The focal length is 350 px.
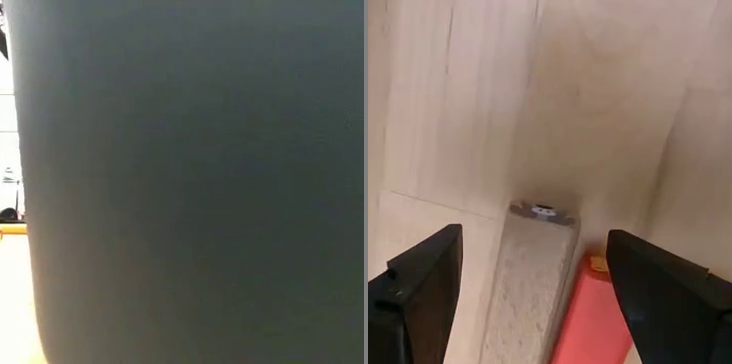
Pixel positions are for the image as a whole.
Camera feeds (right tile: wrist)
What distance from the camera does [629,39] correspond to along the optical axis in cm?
10.8

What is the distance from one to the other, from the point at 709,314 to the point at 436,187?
9.5cm

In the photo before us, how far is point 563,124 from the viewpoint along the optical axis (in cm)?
11.6

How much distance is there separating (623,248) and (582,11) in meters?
0.071

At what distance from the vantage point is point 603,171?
12.0cm

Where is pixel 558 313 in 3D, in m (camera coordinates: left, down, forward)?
(-0.003, 0.050, 0.133)

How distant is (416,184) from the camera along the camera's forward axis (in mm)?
125

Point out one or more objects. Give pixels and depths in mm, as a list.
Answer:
- tan block (529, 283): 124 mm
- red block (589, 321): 124 mm

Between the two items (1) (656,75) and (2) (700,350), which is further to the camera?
(1) (656,75)

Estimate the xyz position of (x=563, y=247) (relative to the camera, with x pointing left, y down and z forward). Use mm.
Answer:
(-4, 22, 118)

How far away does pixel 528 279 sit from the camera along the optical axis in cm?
12.3

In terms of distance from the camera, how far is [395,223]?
13.1 centimetres

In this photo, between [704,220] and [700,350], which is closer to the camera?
[700,350]

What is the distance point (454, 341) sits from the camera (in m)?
0.145

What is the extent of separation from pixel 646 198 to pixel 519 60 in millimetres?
63

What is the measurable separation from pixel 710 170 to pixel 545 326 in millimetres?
78

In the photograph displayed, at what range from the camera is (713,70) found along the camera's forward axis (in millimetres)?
109
